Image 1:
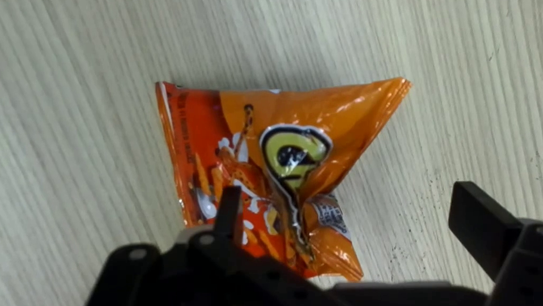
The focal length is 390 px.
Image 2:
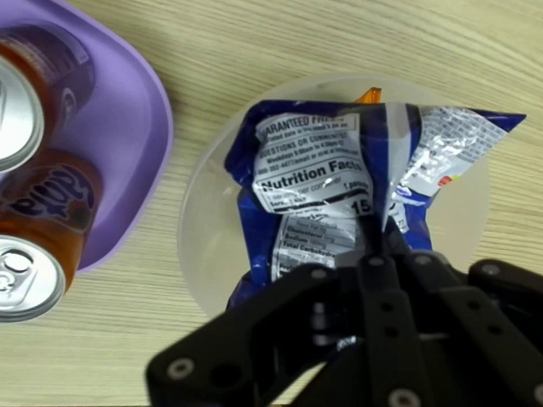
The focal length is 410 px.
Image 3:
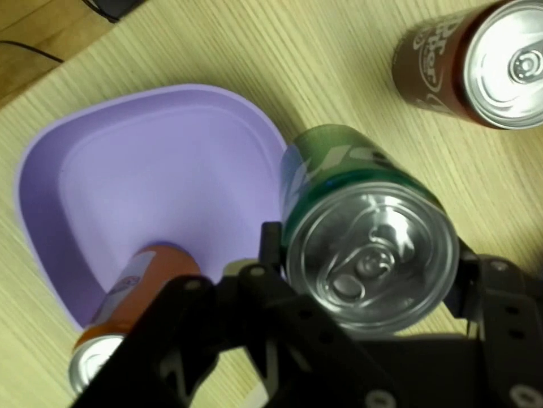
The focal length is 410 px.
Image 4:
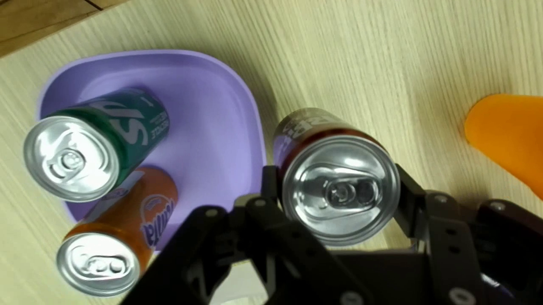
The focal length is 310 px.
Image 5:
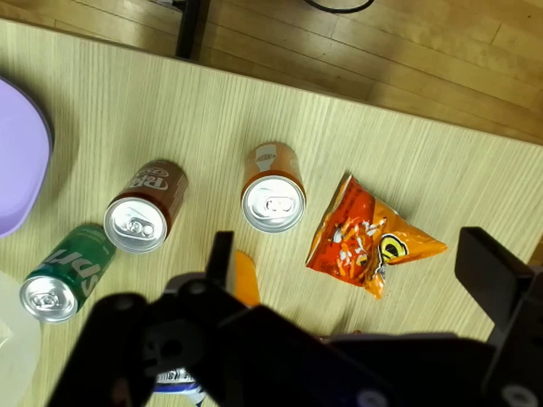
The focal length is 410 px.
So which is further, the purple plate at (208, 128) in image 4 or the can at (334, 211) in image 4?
The purple plate.

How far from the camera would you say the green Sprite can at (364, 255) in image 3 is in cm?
12.6 cm.

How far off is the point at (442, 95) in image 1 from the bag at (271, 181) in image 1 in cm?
12.0 cm.

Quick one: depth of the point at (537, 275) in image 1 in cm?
9.0 cm.

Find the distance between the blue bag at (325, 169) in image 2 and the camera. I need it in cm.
15.1 cm.

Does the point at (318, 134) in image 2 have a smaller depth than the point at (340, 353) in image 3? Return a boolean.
False

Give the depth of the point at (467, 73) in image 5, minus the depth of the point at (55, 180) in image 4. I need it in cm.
88.1 cm.

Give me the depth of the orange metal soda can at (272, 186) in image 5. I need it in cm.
34.0 cm.

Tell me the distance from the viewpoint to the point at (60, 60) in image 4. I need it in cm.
26.4 cm.

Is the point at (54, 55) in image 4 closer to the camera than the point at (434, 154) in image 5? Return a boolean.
True

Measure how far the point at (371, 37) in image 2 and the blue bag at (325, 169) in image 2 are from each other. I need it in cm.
17.6 cm.

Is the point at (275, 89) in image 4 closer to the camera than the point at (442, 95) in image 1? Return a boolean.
False

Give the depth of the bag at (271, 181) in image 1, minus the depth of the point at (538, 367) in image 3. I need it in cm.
9.4 cm.

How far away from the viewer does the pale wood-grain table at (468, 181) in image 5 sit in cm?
44.9 cm.

